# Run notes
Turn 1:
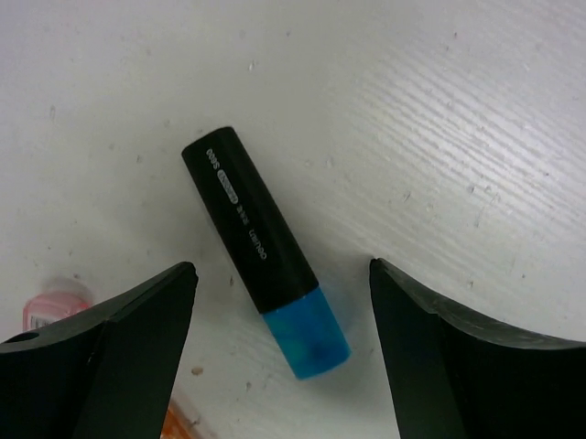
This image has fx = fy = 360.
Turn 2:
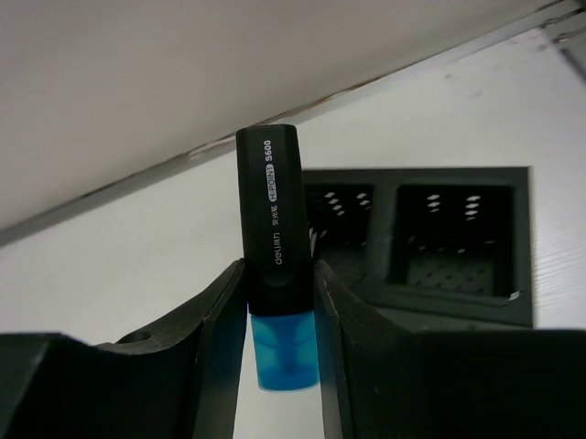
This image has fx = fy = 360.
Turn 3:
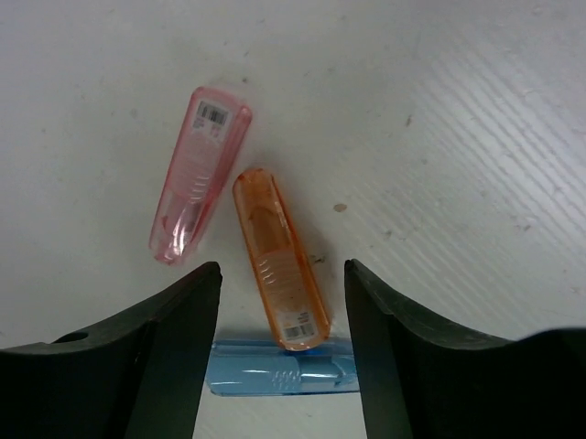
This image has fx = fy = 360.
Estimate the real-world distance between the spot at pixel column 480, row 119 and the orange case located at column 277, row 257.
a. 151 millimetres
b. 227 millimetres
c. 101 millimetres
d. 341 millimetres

c

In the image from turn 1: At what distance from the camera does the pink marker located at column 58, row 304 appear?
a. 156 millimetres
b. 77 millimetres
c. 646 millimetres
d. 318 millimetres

a

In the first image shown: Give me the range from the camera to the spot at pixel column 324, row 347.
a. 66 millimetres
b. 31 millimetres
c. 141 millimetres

c

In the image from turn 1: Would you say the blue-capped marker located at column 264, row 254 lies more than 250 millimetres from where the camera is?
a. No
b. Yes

a

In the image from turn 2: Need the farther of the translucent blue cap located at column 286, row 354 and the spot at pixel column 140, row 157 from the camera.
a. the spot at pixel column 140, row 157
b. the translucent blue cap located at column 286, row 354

a

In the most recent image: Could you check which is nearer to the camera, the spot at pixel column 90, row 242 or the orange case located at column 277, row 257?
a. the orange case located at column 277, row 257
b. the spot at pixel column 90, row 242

a

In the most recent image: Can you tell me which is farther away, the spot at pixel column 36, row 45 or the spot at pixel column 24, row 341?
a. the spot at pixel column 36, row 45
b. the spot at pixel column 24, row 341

b

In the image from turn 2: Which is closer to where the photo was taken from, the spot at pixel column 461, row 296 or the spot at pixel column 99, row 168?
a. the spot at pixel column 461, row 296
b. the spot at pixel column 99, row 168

a

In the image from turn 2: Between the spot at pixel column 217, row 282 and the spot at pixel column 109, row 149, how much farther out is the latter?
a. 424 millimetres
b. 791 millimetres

a

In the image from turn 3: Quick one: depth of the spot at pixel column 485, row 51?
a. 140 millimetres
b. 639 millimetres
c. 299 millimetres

a

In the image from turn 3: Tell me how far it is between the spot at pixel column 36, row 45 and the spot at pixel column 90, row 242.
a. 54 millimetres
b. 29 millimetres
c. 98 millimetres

c

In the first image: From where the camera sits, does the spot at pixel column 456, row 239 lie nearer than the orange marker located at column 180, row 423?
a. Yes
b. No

a

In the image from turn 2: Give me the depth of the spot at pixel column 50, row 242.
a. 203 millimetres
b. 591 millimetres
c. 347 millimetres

b

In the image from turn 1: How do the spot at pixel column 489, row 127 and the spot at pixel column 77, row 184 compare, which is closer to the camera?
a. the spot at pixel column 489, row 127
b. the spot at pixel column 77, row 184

a

